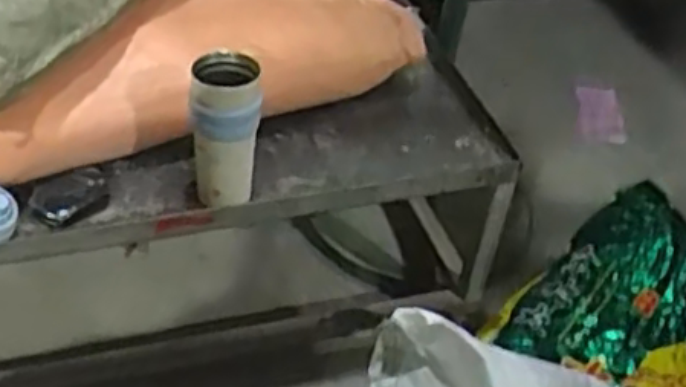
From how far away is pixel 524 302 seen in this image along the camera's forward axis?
144.4 centimetres

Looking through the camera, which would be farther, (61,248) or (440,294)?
(440,294)

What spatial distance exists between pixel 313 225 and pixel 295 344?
8.69 inches

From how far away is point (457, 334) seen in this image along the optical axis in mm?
1290

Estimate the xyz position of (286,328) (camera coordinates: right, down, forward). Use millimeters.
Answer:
(-87, 204, 1385)

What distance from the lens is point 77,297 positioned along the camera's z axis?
143.0 cm

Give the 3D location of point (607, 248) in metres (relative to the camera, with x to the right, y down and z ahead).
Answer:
(0.416, 0.085, 1.508)

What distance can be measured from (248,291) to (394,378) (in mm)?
294

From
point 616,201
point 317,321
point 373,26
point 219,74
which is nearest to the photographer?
point 219,74

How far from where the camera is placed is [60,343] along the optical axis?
1.44 m

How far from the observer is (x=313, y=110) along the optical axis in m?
1.35

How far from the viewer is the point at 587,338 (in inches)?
55.86

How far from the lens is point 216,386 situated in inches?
53.34

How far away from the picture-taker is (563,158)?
5.225 ft

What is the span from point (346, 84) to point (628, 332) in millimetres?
579

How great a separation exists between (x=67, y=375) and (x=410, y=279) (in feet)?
1.86

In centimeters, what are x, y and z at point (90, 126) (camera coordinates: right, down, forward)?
(-31.8, -8.4, 111.0)

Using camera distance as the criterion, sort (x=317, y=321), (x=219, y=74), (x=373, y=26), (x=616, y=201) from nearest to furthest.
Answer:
(x=219, y=74)
(x=373, y=26)
(x=317, y=321)
(x=616, y=201)

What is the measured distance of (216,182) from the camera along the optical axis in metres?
1.10

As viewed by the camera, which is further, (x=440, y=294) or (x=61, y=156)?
(x=440, y=294)

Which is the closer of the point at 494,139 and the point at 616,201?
the point at 494,139

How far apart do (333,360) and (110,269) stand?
15.05 inches

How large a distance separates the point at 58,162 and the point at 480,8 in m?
1.43
